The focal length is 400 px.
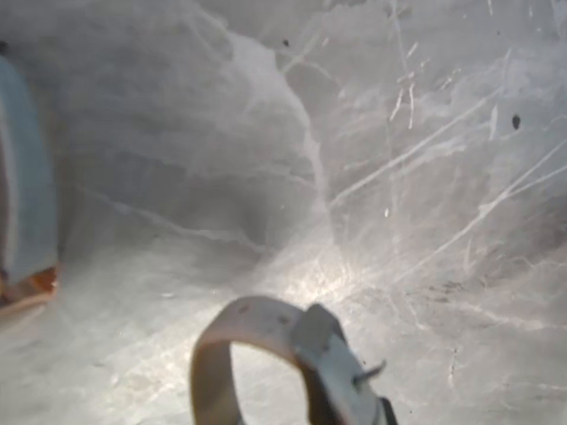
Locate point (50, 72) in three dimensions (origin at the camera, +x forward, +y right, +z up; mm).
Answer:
(101, -50, 30)

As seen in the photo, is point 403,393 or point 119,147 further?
point 403,393

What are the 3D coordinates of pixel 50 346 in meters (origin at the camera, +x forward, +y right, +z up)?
(0.122, -0.059, -0.033)

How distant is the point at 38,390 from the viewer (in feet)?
0.411

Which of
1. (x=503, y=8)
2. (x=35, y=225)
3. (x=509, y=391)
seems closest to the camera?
(x=35, y=225)

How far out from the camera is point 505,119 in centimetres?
12.9

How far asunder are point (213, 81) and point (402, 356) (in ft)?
0.378

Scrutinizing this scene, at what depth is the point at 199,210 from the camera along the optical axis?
118 mm

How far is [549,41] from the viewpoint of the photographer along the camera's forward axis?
0.403 feet

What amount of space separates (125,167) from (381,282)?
8.6cm

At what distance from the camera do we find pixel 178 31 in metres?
0.103

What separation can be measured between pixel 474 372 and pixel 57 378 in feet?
0.498

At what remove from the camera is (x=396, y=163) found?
12.6cm

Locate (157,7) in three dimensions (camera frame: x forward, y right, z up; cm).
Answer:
(10.0, -2.8, 4.5)

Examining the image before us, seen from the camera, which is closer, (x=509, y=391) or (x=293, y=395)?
(x=293, y=395)

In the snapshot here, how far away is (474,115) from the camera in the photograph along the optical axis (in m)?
0.126

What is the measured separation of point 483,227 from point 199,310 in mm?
104

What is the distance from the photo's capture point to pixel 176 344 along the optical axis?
12.9 centimetres

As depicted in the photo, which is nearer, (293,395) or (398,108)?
(398,108)

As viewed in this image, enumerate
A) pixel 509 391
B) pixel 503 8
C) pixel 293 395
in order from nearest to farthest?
pixel 503 8 → pixel 293 395 → pixel 509 391

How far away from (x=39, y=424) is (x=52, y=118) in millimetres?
80

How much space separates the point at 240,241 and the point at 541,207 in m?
0.119

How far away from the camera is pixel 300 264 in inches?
5.11
